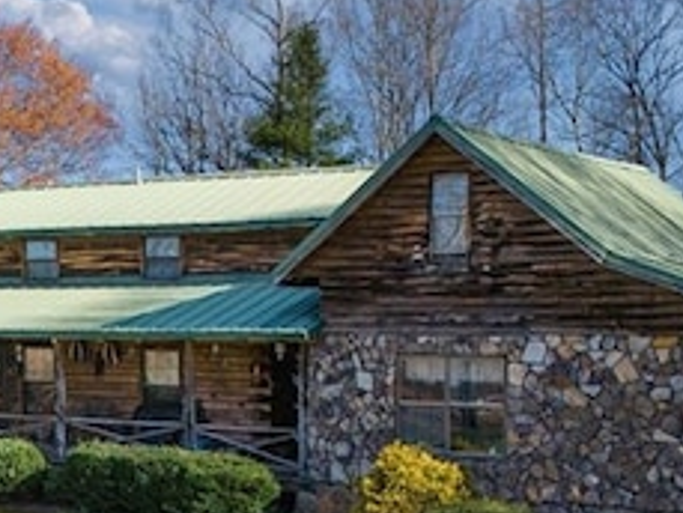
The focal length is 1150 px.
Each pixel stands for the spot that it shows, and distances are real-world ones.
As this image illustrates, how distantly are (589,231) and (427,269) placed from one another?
103 inches

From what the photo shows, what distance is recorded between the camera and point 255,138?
40738 mm

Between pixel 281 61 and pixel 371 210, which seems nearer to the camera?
pixel 371 210

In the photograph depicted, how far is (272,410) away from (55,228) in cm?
686

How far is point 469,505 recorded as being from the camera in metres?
16.3

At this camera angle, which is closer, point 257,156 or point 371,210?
point 371,210

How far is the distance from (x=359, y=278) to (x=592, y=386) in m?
4.08

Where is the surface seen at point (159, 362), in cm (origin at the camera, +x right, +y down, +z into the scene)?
(-373, 217, 2348)

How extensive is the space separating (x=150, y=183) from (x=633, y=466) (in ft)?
46.2

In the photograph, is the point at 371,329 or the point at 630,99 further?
the point at 630,99

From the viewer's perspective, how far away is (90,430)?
906 inches

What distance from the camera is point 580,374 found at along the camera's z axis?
1778 cm

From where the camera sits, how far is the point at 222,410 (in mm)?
22631

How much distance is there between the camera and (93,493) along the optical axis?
19.6m

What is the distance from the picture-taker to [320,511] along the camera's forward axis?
1951 cm

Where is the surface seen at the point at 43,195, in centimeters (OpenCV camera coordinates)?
(-729, -154, 2780)

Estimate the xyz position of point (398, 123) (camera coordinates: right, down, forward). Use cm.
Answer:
(189, -473, 4342)

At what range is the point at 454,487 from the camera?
57.9 feet

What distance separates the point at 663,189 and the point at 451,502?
1073 cm

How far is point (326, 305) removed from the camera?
64.9 ft

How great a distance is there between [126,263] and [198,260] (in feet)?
5.71
